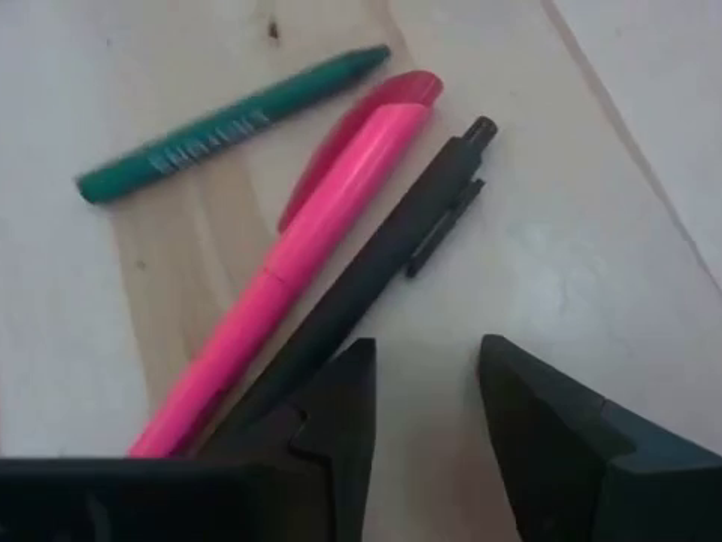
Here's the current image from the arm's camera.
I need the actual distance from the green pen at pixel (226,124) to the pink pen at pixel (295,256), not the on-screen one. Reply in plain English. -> The Euclidean distance from the green pen at pixel (226,124) to the pink pen at pixel (295,256) measures 1.7 in.
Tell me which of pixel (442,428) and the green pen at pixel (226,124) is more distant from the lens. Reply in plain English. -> Measured from the camera, the farther of pixel (442,428) and the green pen at pixel (226,124) is the green pen at pixel (226,124).
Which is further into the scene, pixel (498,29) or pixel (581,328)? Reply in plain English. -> Out of pixel (498,29) and pixel (581,328), the one further from the camera is pixel (498,29).
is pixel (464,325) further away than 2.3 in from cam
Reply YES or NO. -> YES
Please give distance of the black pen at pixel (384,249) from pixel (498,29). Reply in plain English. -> In the real scene, the black pen at pixel (384,249) and pixel (498,29) are separated by 2.8 in, point to point.
